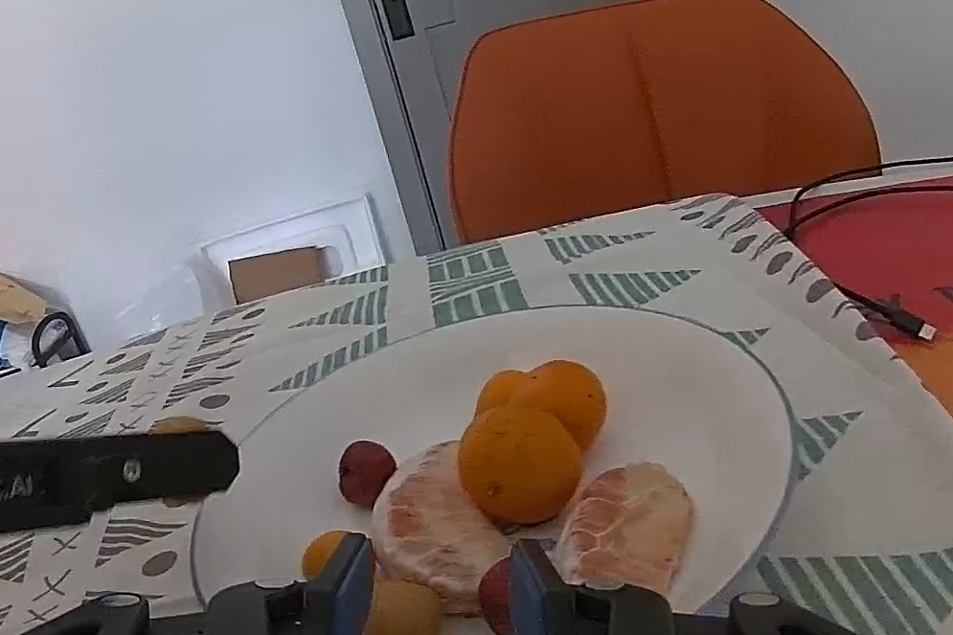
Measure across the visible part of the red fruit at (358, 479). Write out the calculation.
Real size ≈ 2.6 cm
Endpoints: (346, 501), (379, 444)
Apparent size = √((379 - 346)² + (501 - 444)²) = 66 px
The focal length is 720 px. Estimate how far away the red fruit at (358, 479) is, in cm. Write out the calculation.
Distance from the camera = focal length · real size / apparent size = 720 · 2.6 / 66 = 28.4 cm
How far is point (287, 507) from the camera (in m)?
0.267
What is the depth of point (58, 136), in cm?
163.0
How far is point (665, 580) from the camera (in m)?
0.197
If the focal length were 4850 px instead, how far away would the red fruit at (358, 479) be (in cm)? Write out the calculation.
Distance from the camera = focal length · real size / apparent size = 4850 · 2.6 / 66 = 191.1 cm
